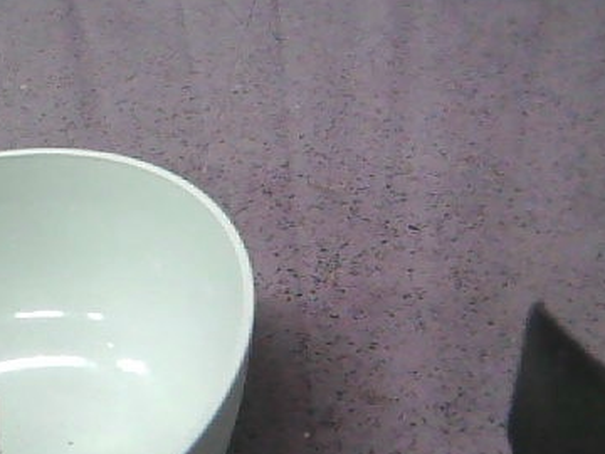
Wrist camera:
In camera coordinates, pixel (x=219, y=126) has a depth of fifty-four centimetres.
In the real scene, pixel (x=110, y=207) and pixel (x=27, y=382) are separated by eight centimetres, point to point.
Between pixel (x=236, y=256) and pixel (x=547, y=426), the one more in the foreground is pixel (x=547, y=426).
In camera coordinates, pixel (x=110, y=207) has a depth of thirty-four centimetres.
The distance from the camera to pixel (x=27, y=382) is thirty-five centimetres.
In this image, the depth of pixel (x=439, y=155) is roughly fifty centimetres.
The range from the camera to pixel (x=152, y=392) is thirty-four centimetres.
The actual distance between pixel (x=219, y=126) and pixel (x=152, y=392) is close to twenty-four centimetres.
